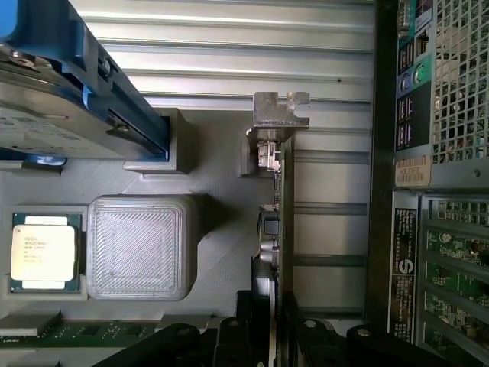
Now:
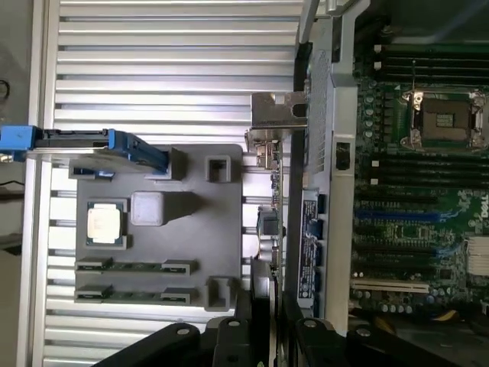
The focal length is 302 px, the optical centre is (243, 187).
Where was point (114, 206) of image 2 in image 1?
[64, 219]
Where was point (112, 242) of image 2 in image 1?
[60, 287]
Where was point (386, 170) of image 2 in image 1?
out of view
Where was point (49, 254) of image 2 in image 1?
out of view
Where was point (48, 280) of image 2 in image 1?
out of view
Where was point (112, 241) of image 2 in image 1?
[60, 286]
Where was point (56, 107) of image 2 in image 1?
out of view
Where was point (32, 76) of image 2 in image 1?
out of view
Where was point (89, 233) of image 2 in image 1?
[14, 271]
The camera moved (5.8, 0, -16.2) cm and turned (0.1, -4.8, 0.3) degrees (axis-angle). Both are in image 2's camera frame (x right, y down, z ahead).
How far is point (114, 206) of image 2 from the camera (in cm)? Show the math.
Match in image 1: (64, 219)
Lens distortion: small
Corrected for the turn = (64, 219) rotated by (-0.1, 4.8, -0.3) degrees = (97, 219)
Disparity in x = 97 - 114 = -17 px
Pixels from centre = 97 - 243 = -146 px
Depth = (focal length * move right - pixels from centre * move ahead) / disparity = (302 * 5.8 - (-146) * (-16.2)) / (-17) = (1751.6 - 2365.2) / (-17) = -613.6 / (-17) = 36.1 cm
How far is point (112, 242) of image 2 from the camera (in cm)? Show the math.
Match in image 1: (60, 287)
Lens distortion: small
Corrected for the turn = (60, 287) rotated by (-0.1, 4.8, -0.3) degrees = (93, 284)
Disparity in y = 284 - 242 = 42 px
Pixels from centre = 284 - 187 = 97 px
Depth = (focal length * move down - pixels from centre * move ahead) / disparity = (302 * 0 - 97 * (-16.2)) / 42 = (0 - (-1571.4)) / 42 = 1571.4 / 42 = 37.4 cm
